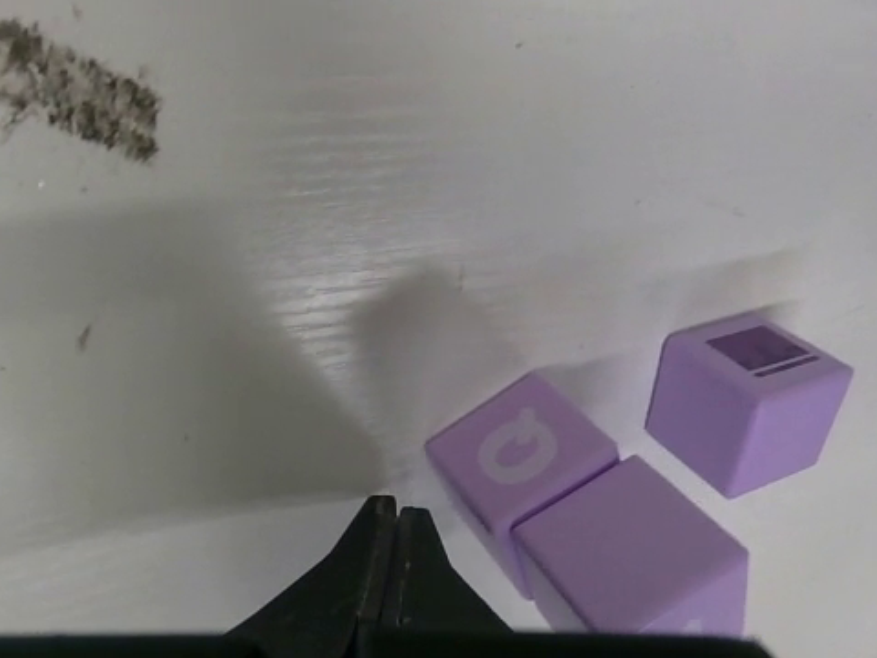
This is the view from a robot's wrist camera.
**Suppose a tracker confused the two and placed the light purple cube seen at (x=748, y=397) at the purple block seen at (x=525, y=448)'s location. In the image, is its error toward the left or right?**
Left

**Would the light purple cube seen at (x=748, y=397) be on the right or left hand side of a person looking over the camera's shoulder?**
Right

